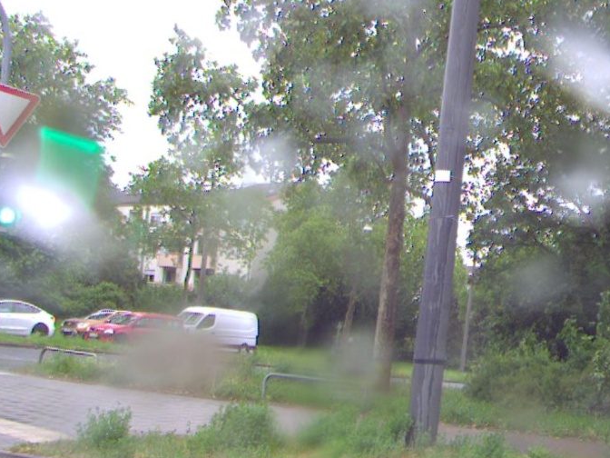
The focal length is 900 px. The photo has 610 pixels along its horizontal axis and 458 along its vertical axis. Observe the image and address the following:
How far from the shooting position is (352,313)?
68.5 metres

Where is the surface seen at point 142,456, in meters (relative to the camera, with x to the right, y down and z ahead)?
(-1.59, 2.17, 9.07)

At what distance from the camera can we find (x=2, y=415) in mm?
12226

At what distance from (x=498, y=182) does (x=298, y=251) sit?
29.5 meters

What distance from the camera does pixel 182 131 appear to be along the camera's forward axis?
20.8 metres

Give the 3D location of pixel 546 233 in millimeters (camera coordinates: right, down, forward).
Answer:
(9226, 99, 33572)

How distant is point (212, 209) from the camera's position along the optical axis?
168 feet

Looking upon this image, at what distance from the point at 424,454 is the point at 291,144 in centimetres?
977

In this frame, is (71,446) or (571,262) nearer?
(71,446)

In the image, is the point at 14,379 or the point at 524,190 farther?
the point at 524,190

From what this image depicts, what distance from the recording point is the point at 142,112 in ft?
40.7

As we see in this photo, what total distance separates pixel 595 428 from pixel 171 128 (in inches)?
438

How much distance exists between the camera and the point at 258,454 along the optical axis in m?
8.70

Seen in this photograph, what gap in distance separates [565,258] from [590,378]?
12.5m

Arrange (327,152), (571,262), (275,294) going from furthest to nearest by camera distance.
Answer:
(275,294) > (571,262) > (327,152)

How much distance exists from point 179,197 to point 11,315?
21554mm

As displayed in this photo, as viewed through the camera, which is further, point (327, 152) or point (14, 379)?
point (327, 152)

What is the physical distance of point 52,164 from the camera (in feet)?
144

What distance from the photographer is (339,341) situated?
226 feet

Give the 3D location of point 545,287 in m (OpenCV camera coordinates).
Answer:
(7.87, 1.76, 28.68)

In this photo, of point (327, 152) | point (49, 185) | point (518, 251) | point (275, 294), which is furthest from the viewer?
point (275, 294)

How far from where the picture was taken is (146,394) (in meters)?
16.5

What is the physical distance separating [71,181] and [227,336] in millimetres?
10968
